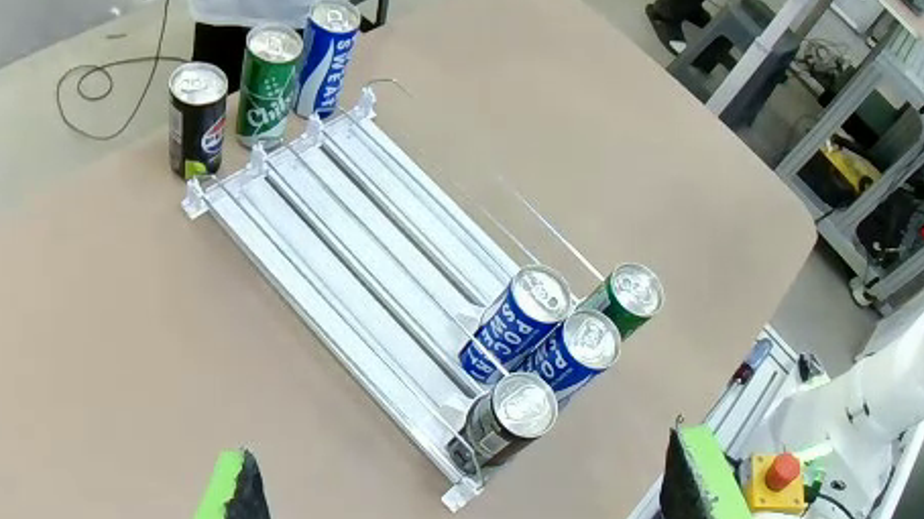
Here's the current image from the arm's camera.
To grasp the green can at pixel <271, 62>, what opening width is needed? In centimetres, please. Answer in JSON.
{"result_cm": 5.2}
